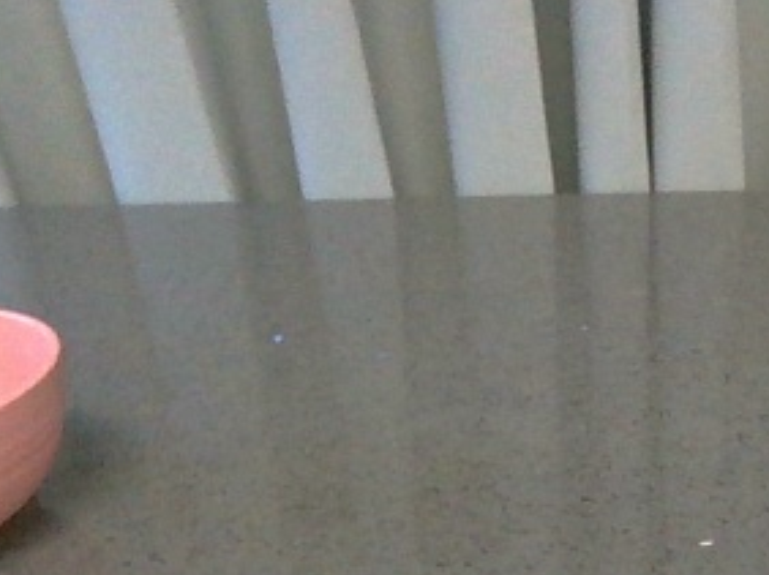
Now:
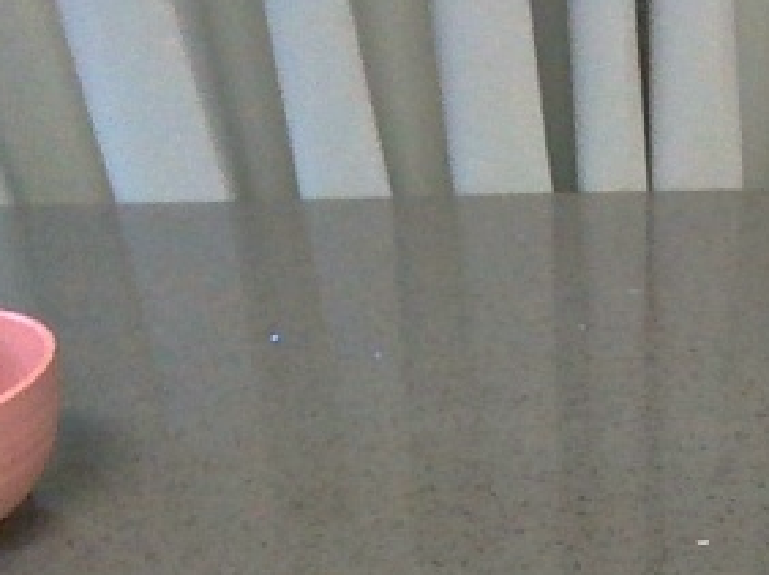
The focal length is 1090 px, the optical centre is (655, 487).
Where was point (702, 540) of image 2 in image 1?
[704, 541]
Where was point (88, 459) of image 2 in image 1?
[92, 459]
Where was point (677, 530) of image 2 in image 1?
[680, 530]
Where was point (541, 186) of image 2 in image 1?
[543, 188]
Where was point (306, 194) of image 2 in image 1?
[309, 196]
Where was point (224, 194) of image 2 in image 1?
[228, 195]
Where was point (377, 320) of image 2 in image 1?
[380, 320]
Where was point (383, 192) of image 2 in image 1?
[385, 193]
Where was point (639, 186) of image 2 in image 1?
[642, 188]
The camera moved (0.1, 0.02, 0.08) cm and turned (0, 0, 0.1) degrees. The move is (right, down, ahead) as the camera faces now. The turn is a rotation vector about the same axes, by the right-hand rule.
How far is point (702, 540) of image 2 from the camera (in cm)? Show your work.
In image 1: (704, 541)
Lens distortion: small
With the camera's turn undone = (704, 541) rotated by (0, 0, -0.1) degrees = (704, 541)
Disparity in x = 704 - 702 = 2 px, too small to triangulate
Depth by eye ~ 34.1 cm
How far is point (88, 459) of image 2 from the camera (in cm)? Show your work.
In image 1: (92, 459)
Lens distortion: small
With the camera's turn undone = (92, 459) rotated by (0, 0, -0.1) degrees = (92, 460)
Disparity in x = 92 - 88 = 4 px, too small to triangulate
Depth by eye ~ 39.2 cm
